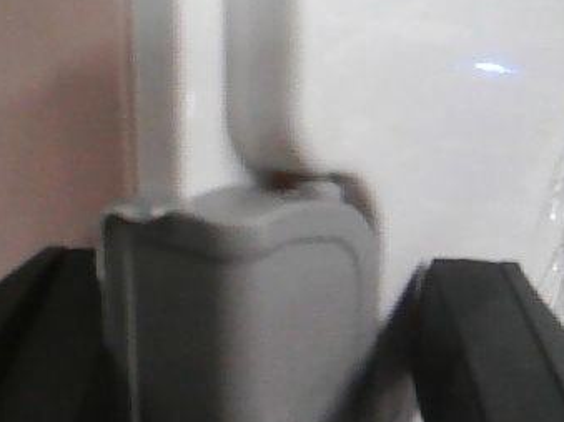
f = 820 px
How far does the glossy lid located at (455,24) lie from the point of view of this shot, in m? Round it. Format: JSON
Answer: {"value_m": 0.11}
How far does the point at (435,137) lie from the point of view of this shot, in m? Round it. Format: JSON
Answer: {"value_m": 0.11}
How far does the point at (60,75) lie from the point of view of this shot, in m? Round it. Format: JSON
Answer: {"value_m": 0.10}
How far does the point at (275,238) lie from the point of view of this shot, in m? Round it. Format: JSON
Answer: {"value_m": 0.09}
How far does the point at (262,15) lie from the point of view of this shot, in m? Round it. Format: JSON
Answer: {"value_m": 0.09}
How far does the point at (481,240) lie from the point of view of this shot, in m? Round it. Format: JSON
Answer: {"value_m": 0.14}
